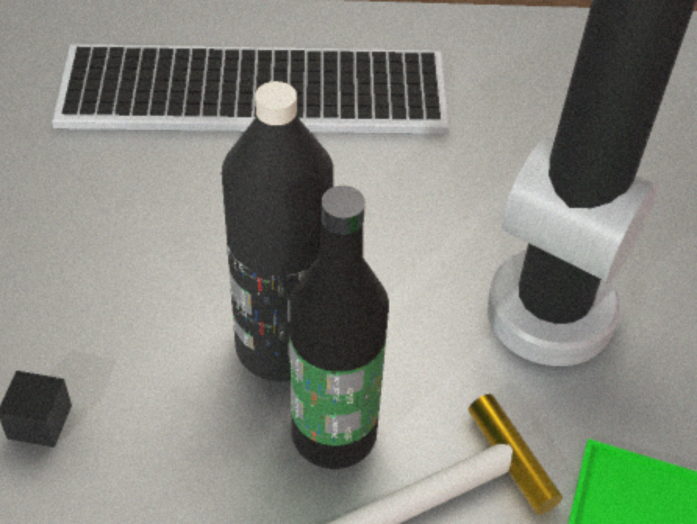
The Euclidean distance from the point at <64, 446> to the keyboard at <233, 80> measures 474 mm.
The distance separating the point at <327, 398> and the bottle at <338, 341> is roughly 77 mm.
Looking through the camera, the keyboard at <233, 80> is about 1258 mm away.
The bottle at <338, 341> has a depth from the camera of 826 mm.
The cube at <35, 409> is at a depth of 950 mm.
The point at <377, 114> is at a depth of 1229 mm.
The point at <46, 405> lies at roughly 953 mm from the camera.
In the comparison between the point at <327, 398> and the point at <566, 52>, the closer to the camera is the point at <327, 398>.
